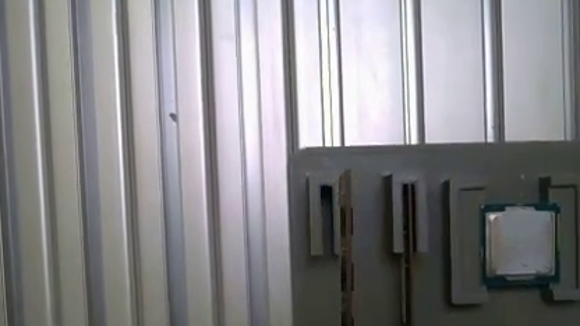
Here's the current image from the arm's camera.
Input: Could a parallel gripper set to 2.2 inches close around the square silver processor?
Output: yep
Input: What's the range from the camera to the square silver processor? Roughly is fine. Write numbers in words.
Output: ten inches
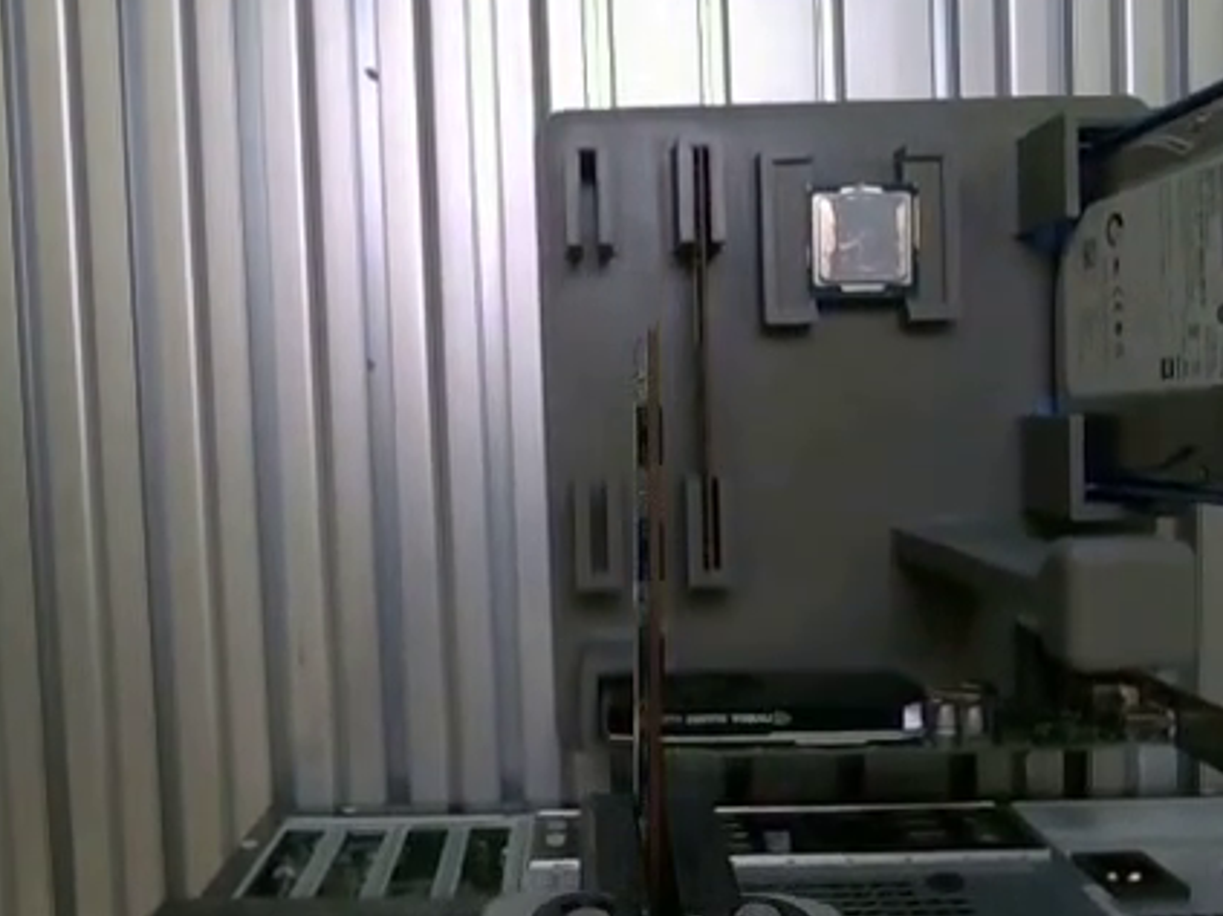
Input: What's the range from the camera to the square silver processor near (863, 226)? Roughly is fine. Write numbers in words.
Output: fifteen inches
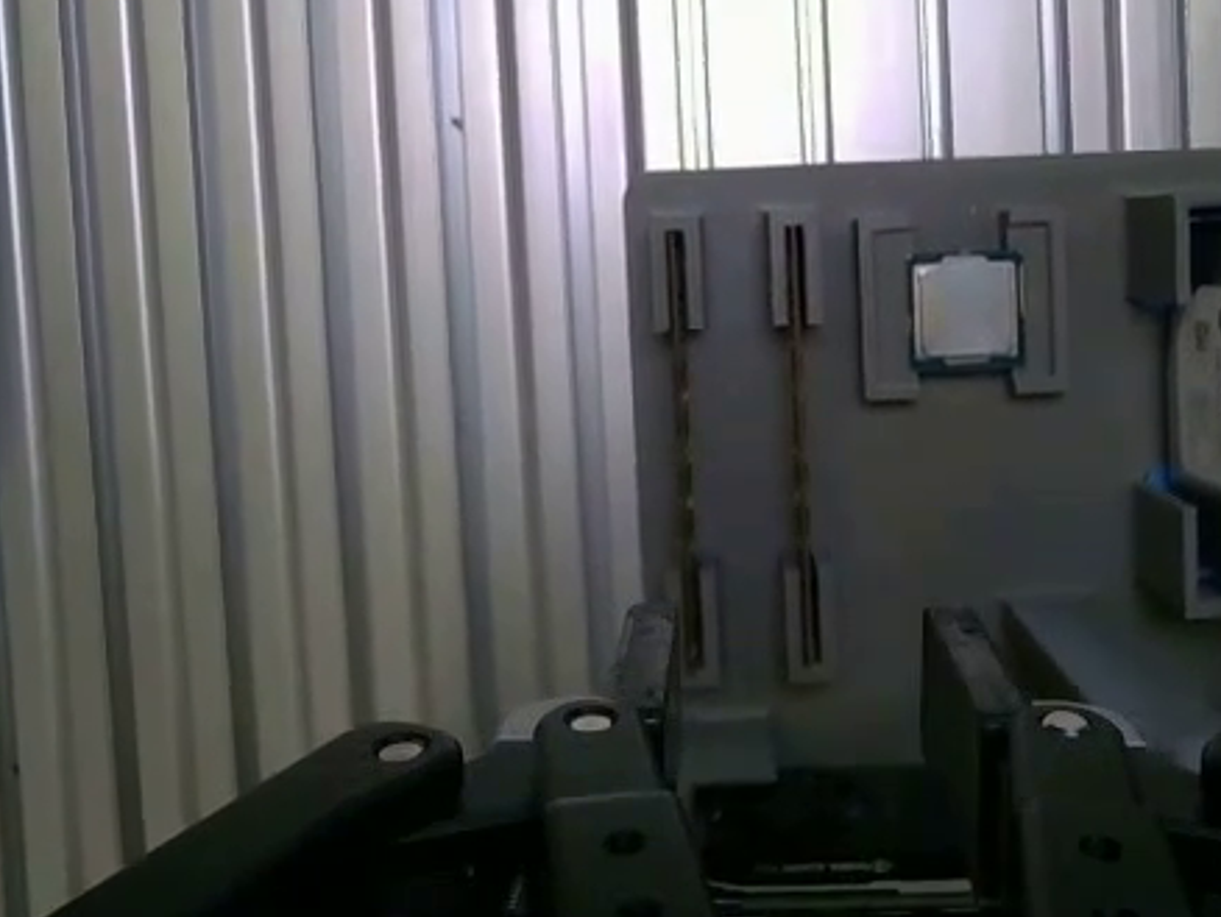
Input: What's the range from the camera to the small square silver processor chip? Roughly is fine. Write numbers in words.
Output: thirteen inches
